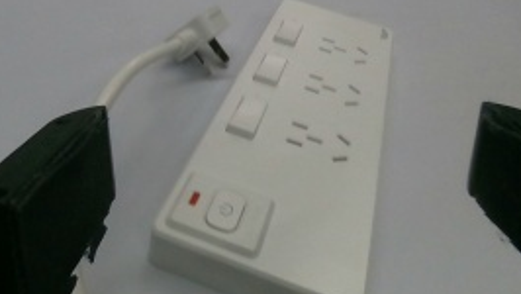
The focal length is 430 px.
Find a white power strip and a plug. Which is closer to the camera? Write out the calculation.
White power strip: pixel (290, 149), depth ≈ 20.6 cm
Plug: pixel (204, 32), depth ≈ 25.2 cm
Depths: 20.6 < 25.2
Closer to the camera: white power strip
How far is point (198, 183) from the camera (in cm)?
18.0
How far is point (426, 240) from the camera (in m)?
0.206
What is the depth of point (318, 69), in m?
0.256
